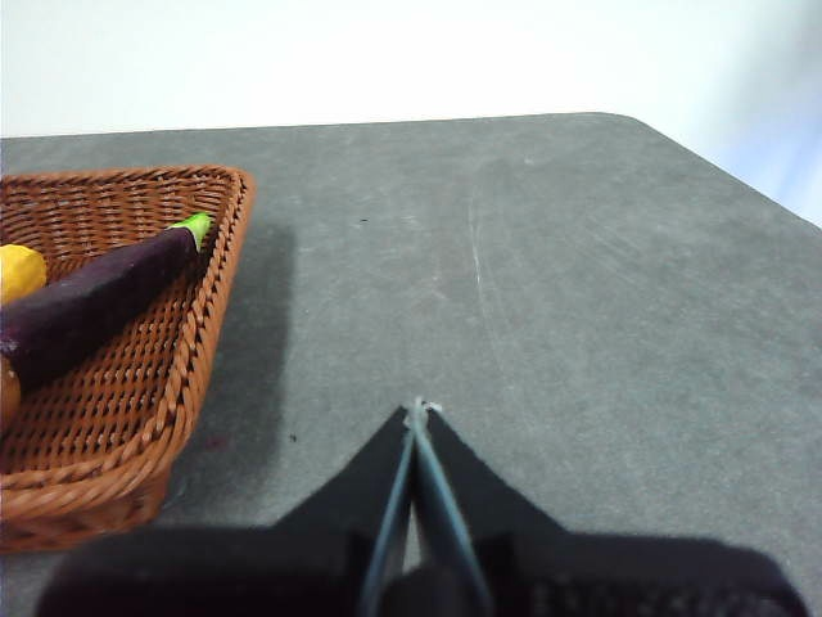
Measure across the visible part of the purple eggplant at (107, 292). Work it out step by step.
Actual span ≈ 3.9 cm
Endpoints: (92, 261), (124, 325)
Span in the image = √((124 - 92)² + (325 - 261)²) = 72 px
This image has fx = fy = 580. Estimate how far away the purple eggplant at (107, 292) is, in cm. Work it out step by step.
Distance from the camera = focal length · actual span / span in the image = 580 · 3.9 / 72 = 31.4 cm
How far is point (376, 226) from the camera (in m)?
0.476
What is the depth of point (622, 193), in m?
0.541
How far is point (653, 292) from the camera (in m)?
0.399
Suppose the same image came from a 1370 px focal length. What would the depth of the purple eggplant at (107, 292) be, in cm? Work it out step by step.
Distance from the camera = focal length · actual span / span in the image = 1370 · 3.9 / 72 = 74.2 cm
